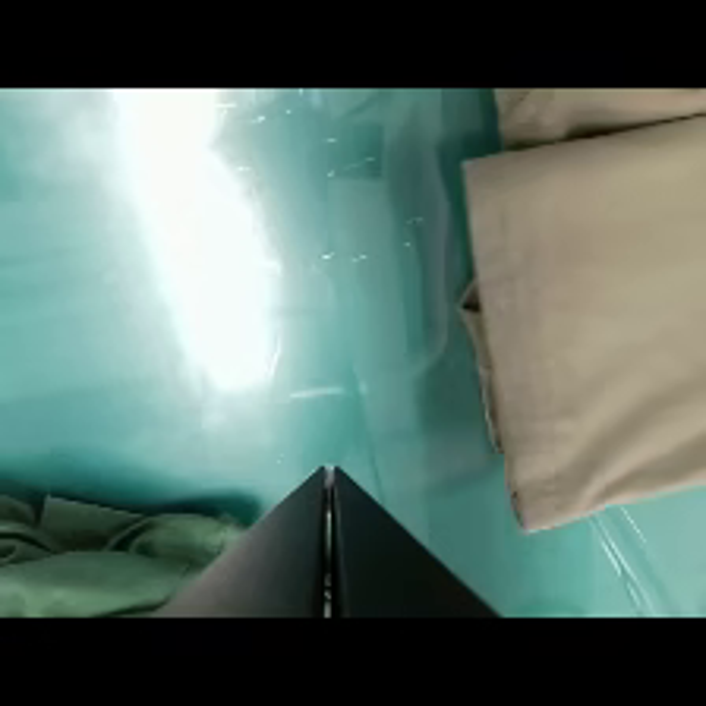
[request] Camera distance of pixel (x=357, y=234)?
[1] 68 millimetres
[2] 326 millimetres
[3] 714 millimetres
[4] 149 millimetres
[reply] [2]
[request] How far into the scene is pixel (x=688, y=546), counting from the camera?
[1] 409 millimetres
[2] 213 millimetres
[reply] [1]
[request] distance camera pixel (x=509, y=364)
[1] 590 millimetres
[2] 335 millimetres
[3] 1037 millimetres
[reply] [2]
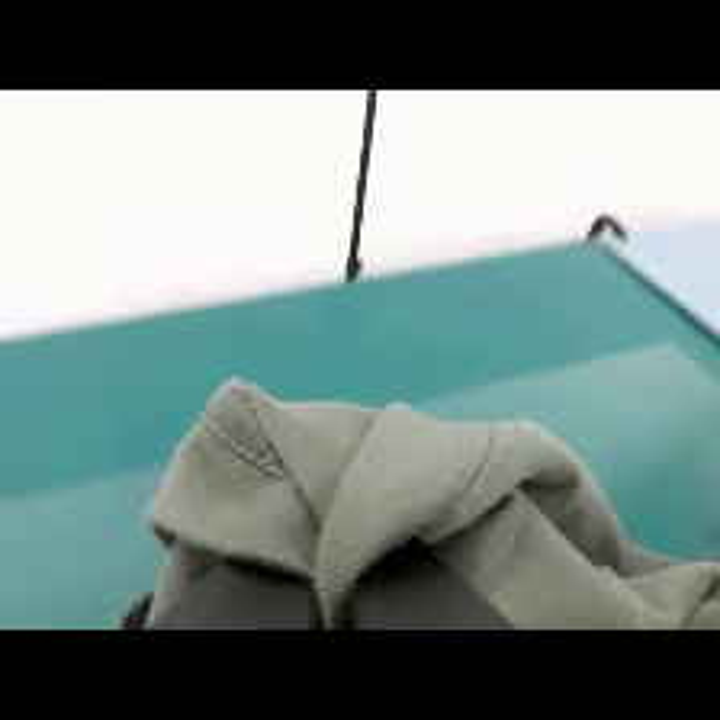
[request] Camera distance of pixel (x=258, y=245)?
[1] 904 millimetres
[2] 1309 millimetres
[reply] [1]
[request] How far into the scene is pixel (x=130, y=284), counting from the camera?
[1] 1757 millimetres
[2] 869 millimetres
[3] 3553 millimetres
[4] 430 millimetres
[reply] [2]
[request] distance camera pixel (x=24, y=117)
[1] 1572 millimetres
[2] 717 millimetres
[reply] [2]
